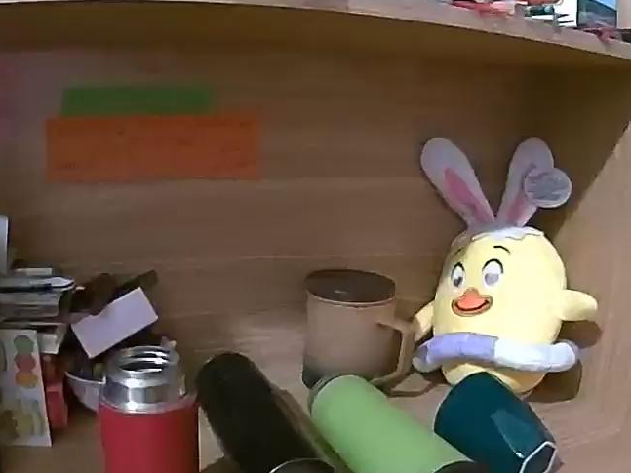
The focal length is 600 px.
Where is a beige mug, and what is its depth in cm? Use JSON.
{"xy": [354, 328], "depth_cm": 56.5}
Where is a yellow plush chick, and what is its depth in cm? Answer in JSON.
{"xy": [510, 308], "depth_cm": 54.3}
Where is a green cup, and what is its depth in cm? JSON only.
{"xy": [398, 459], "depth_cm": 38.8}
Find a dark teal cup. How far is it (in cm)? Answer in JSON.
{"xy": [493, 429], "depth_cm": 43.9}
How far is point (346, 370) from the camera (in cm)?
57.8
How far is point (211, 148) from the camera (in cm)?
57.4
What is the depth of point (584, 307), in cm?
51.1
